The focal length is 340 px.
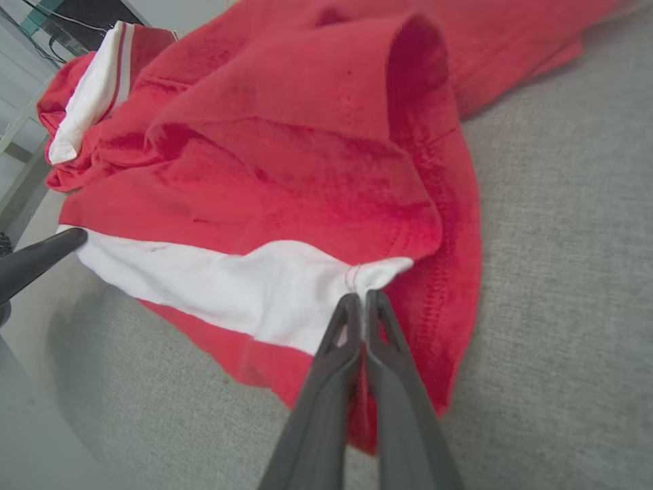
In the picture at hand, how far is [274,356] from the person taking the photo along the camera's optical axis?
11.7 centimetres

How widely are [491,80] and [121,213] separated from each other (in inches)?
7.77

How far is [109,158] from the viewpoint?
253mm

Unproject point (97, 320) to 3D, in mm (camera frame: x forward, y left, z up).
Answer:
(234, 154, -52)

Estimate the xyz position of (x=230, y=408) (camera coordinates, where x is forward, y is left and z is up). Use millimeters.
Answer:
(139, 40, -68)

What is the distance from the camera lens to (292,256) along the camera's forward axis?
0.407ft

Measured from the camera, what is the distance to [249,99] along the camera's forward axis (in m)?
0.125

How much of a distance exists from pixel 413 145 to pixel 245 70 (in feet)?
0.207

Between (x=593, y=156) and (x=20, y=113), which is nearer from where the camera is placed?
(x=593, y=156)

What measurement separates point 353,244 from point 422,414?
6.9 centimetres

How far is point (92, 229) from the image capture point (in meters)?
0.211

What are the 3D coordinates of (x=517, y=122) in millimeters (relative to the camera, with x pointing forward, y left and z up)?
(120, -70, 45)

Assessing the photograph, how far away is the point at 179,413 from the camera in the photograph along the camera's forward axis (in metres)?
0.156

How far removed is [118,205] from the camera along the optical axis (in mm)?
203

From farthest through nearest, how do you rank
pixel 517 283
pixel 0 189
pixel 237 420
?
1. pixel 0 189
2. pixel 237 420
3. pixel 517 283

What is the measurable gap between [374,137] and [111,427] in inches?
8.04

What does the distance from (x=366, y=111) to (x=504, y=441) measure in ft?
0.318

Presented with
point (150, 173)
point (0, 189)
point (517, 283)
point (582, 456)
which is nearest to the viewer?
point (582, 456)

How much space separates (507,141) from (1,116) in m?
2.635

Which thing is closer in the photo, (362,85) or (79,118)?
(362,85)

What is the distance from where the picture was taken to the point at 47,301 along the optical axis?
0.304 metres

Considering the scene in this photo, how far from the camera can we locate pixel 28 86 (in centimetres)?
199.1

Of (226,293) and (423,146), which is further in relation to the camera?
(226,293)
